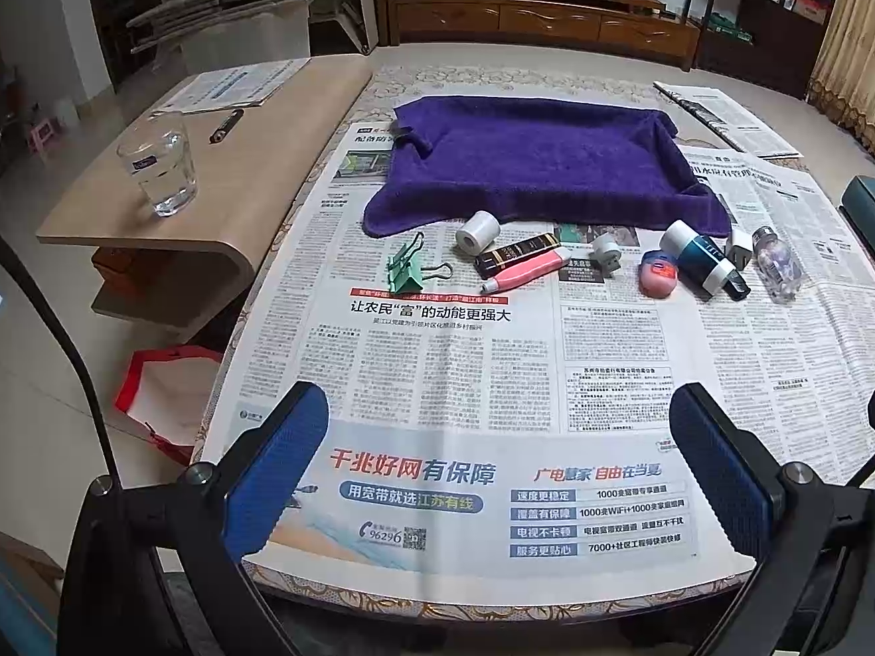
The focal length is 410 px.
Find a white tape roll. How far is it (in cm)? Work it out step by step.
Pixel: (477, 230)
Endpoints: (460, 249), (495, 217)
Size in pixels = √((495 - 460)² + (249 - 217)²) = 47 px
Actual size ≈ 4.3 cm
Distance = focal length · actual size / size in pixels = 410 · 4.3 / 47 = 37.5 cm
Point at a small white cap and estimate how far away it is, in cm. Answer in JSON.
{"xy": [604, 250], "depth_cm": 36.3}
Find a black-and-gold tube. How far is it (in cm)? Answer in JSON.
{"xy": [516, 252], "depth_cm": 36.7}
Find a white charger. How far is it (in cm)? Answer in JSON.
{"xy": [739, 247], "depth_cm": 37.5}
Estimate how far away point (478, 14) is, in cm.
191.4
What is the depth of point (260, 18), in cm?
107.0
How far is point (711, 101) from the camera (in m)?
0.703
